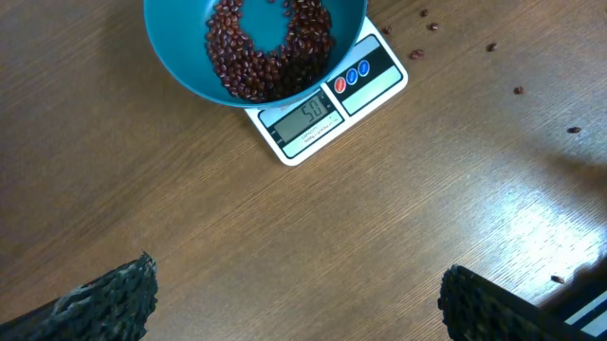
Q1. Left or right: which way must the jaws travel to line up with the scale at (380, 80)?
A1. Right, as far as I can tell.

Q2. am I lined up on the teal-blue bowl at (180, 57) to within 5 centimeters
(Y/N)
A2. N

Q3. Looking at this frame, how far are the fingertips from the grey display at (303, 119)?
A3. Around 22.4 centimeters to the grey display at (303, 119).

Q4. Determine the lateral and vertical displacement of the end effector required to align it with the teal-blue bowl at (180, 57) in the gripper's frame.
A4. It's 11.1 centimeters left and 4.3 centimeters up in the gripper's frame.

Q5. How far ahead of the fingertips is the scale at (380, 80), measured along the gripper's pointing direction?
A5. About 24.3 centimeters, forward only.

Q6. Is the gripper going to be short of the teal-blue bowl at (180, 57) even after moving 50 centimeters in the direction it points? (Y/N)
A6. N

